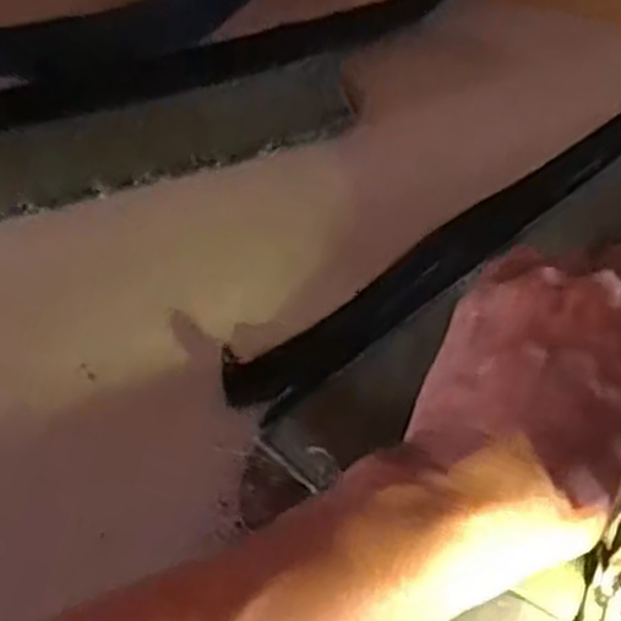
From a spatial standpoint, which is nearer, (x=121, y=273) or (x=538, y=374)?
(x=538, y=374)

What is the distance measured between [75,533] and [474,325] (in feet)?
0.48

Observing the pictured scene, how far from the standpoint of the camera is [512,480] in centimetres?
24.8

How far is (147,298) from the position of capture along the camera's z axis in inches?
13.21

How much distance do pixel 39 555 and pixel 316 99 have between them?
0.696ft

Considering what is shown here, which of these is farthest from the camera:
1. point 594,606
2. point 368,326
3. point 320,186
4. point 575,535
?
point 320,186

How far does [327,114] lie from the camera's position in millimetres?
373

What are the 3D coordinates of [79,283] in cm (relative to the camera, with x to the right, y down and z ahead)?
(-8.9, -1.0, 33.7)

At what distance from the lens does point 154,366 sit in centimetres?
31.8

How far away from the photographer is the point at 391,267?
0.34m

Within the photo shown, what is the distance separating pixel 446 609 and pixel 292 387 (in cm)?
9.8

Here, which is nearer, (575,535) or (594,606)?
(575,535)

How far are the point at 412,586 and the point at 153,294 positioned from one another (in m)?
0.15

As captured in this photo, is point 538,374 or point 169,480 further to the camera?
point 169,480

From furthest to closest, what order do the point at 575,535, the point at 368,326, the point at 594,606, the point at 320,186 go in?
the point at 320,186 > the point at 368,326 > the point at 594,606 > the point at 575,535

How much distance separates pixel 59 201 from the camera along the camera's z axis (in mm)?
356

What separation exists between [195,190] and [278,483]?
0.428ft

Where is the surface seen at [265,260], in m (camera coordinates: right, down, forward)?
(-0.018, -0.019, 0.346)

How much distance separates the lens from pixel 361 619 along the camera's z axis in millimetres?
232

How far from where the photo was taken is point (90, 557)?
0.918 feet

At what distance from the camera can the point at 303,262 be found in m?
0.34

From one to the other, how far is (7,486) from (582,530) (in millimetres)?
182

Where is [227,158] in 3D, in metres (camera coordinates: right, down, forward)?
(-0.034, -0.062, 0.367)
